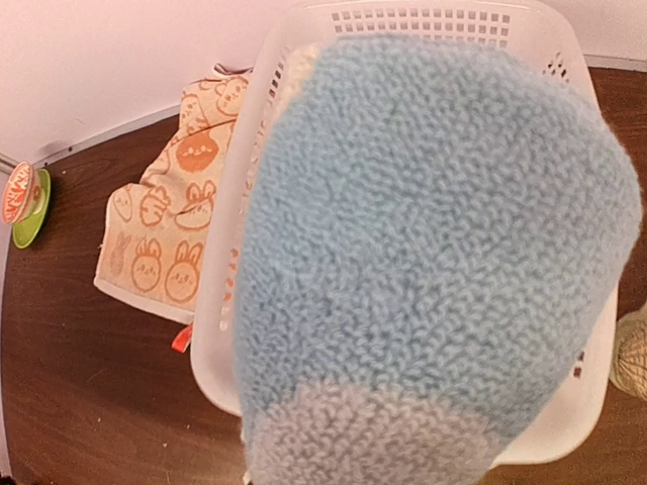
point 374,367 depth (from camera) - 6.1 centimetres
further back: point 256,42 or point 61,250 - point 61,250
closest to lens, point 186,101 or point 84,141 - point 186,101
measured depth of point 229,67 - 37.1 centimetres
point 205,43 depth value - 33.0 centimetres
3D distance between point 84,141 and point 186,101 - 27.0 centimetres
